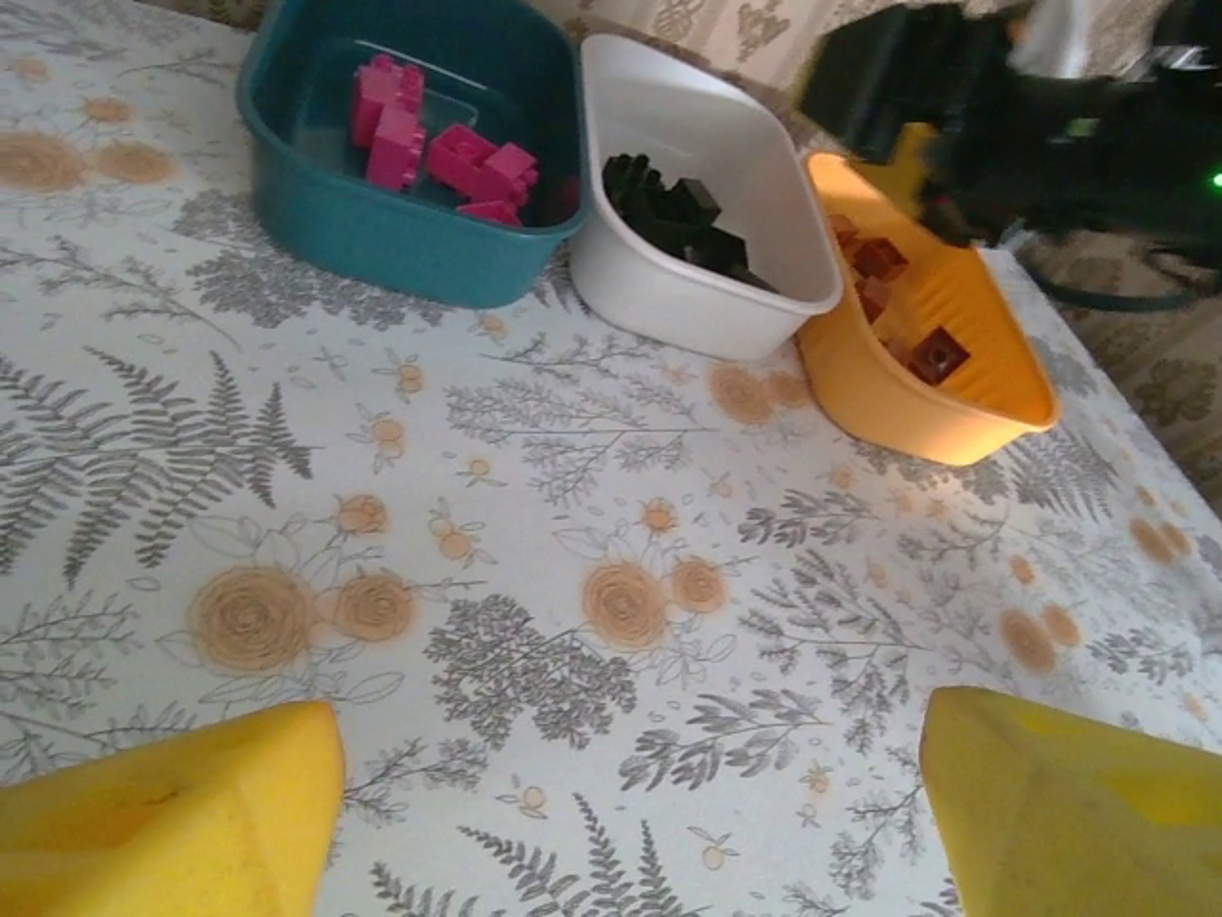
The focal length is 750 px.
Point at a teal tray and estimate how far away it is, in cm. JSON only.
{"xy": [384, 237], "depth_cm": 33.5}
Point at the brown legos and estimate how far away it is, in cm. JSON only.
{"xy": [936, 352], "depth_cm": 53.1}
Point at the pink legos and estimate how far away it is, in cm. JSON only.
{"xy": [394, 146], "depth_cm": 39.2}
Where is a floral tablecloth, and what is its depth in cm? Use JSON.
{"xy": [575, 575], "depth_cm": 32.4}
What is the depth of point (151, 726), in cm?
22.6
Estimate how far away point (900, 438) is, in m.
0.459
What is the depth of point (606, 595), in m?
0.325
